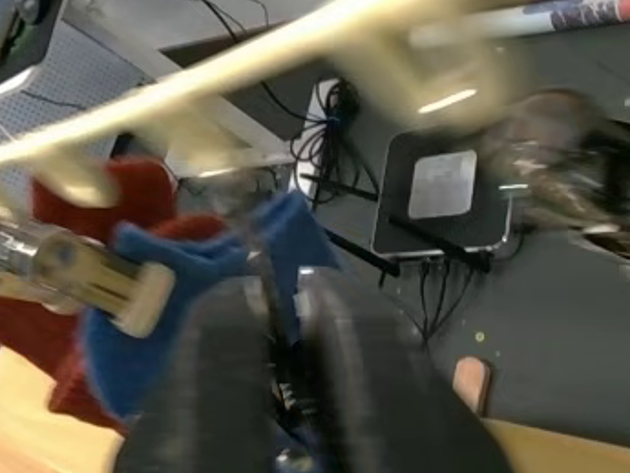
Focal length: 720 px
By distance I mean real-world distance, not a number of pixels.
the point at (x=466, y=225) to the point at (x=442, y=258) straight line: 0.061 m
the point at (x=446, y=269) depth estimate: 1.140 m
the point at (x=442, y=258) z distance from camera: 1.117 m
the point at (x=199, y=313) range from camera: 0.085 m
